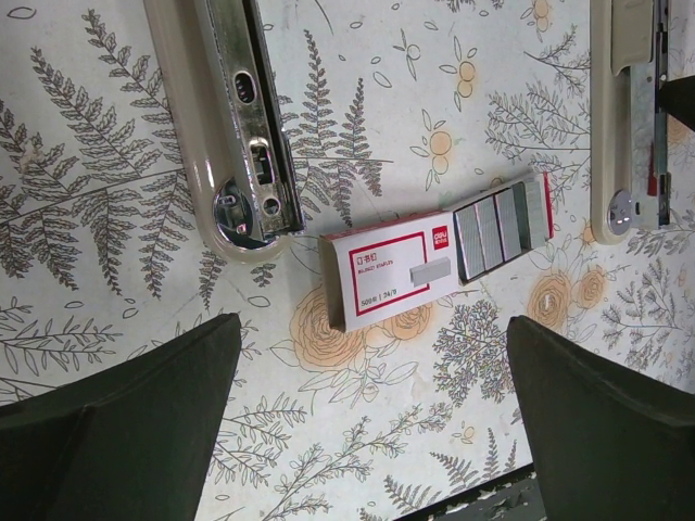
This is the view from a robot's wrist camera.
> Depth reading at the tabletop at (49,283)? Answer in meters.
0.155 m or so.
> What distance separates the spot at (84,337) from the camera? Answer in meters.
Roughly 0.162 m from the viewpoint.
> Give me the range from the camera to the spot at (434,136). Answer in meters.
Roughly 0.215 m from the viewpoint.
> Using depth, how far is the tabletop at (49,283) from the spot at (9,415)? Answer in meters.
~0.090 m
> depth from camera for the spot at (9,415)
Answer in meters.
It's about 0.077 m away.
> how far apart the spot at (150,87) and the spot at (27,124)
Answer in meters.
They're about 0.037 m apart.
